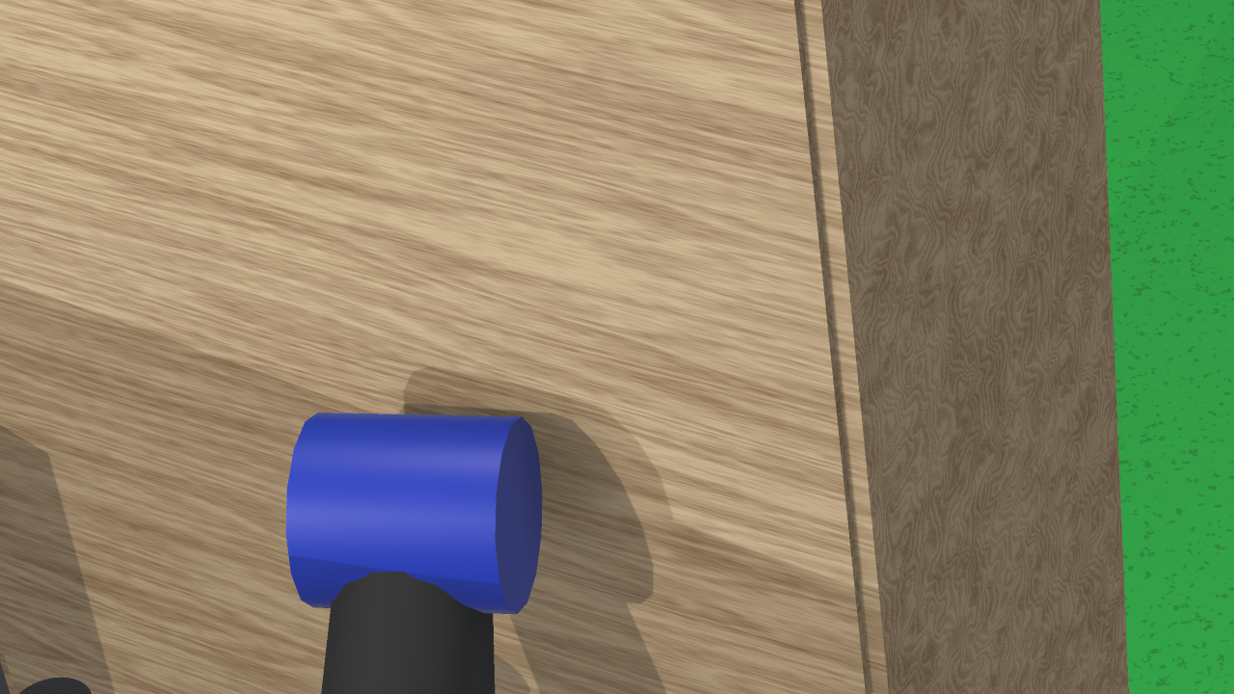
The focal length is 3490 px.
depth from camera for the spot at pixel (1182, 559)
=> 2.8 m
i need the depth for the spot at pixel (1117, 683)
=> 1.5 m
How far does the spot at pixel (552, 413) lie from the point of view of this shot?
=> 1.3 m
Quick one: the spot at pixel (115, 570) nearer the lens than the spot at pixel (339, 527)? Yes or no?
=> no
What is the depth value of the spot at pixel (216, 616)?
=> 1.5 m
